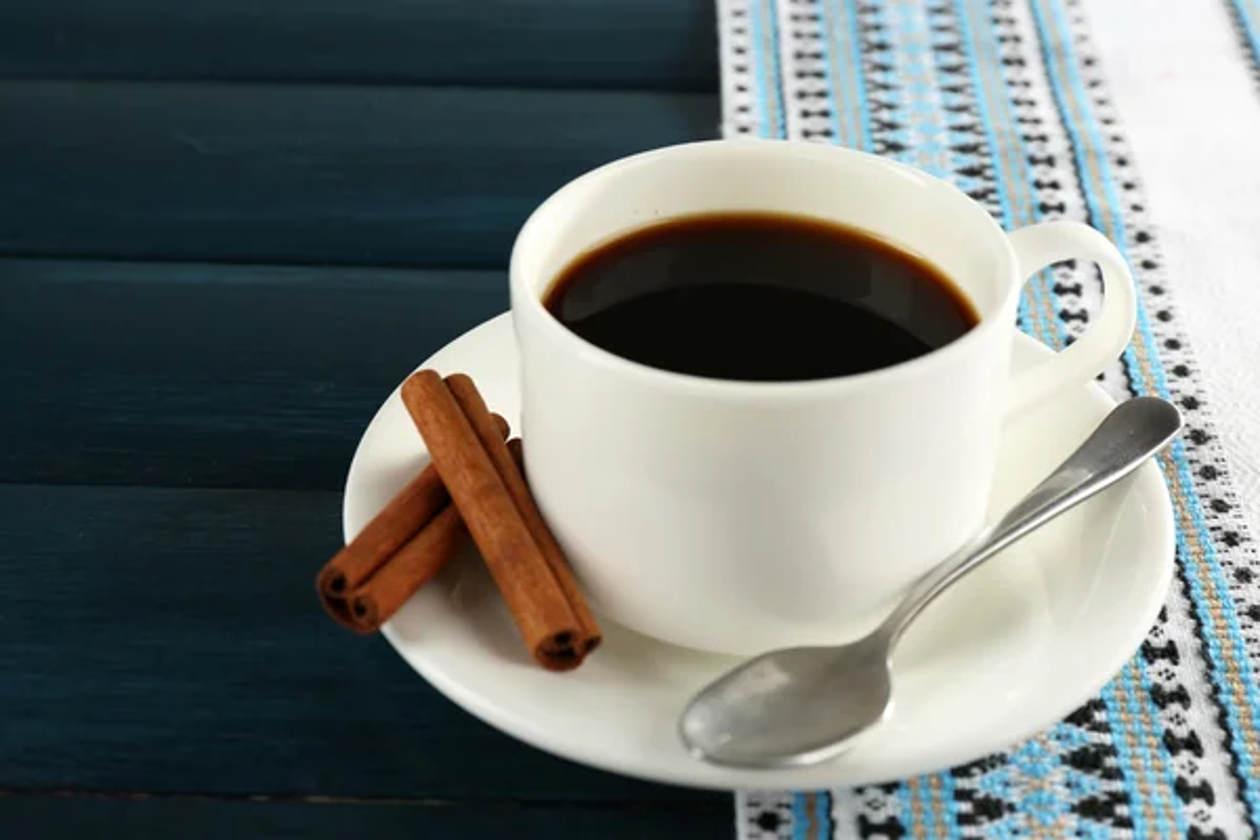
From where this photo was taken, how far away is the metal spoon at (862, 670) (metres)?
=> approximately 0.396 m
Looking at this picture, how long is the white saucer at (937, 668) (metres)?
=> approximately 0.131 m
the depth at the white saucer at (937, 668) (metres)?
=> approximately 0.403 m
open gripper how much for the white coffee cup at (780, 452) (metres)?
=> approximately 0.087 m
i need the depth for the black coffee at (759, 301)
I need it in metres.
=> approximately 0.429 m
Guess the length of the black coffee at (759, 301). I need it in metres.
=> approximately 0.078 m
